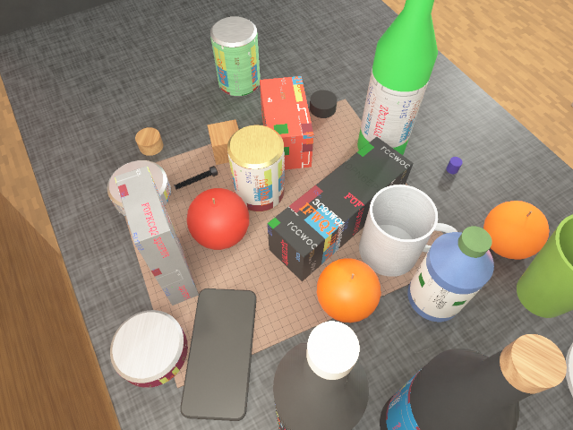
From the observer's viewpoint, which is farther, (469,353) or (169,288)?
(169,288)

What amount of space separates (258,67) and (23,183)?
125.8 centimetres

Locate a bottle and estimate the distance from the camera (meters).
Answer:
(321, 382), 0.279 meters

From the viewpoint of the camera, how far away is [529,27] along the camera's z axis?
2.093 metres

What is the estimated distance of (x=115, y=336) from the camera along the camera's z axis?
0.530 metres

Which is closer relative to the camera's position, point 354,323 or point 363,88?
point 354,323

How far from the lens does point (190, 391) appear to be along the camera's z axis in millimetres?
522

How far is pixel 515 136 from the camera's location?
0.740m

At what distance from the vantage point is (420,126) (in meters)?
0.751

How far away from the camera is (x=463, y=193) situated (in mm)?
681

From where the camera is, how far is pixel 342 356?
258 millimetres

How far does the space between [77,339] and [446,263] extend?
3.589ft

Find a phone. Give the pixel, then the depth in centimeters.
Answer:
[219,356], 54.4 centimeters

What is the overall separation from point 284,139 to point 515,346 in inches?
17.42

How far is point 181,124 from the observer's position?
75.5cm

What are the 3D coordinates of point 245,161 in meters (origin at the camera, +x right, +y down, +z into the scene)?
(-0.051, -0.067, 0.570)

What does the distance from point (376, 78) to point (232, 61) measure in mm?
252

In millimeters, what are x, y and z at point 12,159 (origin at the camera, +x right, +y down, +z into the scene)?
(-1027, -210, 1691)

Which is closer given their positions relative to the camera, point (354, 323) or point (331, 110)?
point (354, 323)
